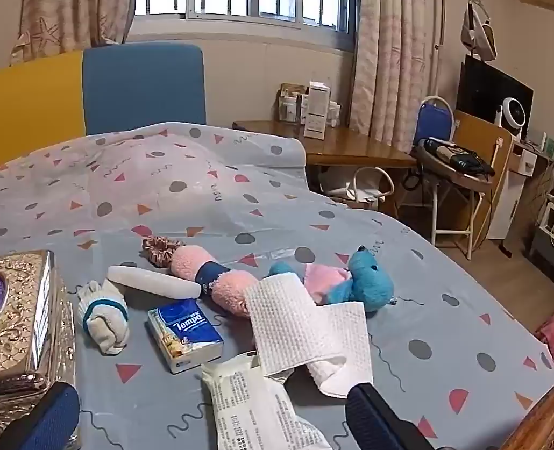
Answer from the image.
<question>How do point (342, 307) and point (59, 259) compare, which is closer to the camera?</question>
<answer>Point (342, 307)</answer>
<question>How do point (265, 308) and point (136, 251) compare, which is closer to the camera?</question>
<answer>Point (265, 308)</answer>
<question>How do point (388, 38) and point (25, 93) compare, which is closer to the camera?</question>
<answer>Point (25, 93)</answer>
<question>At what distance from the camera does point (89, 173) appear? Roughly is fine. Don't use digits.</question>
<answer>Sixty-five centimetres</answer>
<question>How much is the distance from point (25, 93) to point (265, 308)? Roughly is fine. Don't use digits.</question>
<answer>One hundred centimetres</answer>
<question>Point (59, 259) is how far from point (89, 173)? Roughly is fine. Don't use digits.</question>
<answer>Thirty-two centimetres</answer>
